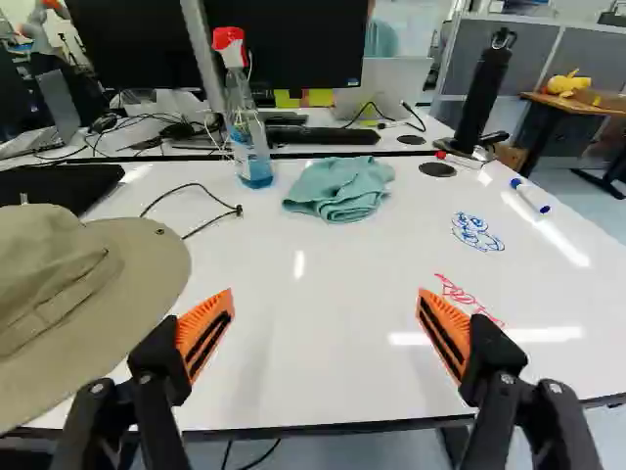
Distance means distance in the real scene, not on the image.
- the spot at pixel (364, 79) to the spot at pixel (238, 350) straight line: 910 millimetres
- farther from viewpoint the spot at pixel (238, 350) vs the spot at pixel (452, 105): the spot at pixel (452, 105)
- the spot at pixel (464, 385) camera range: 119 millimetres
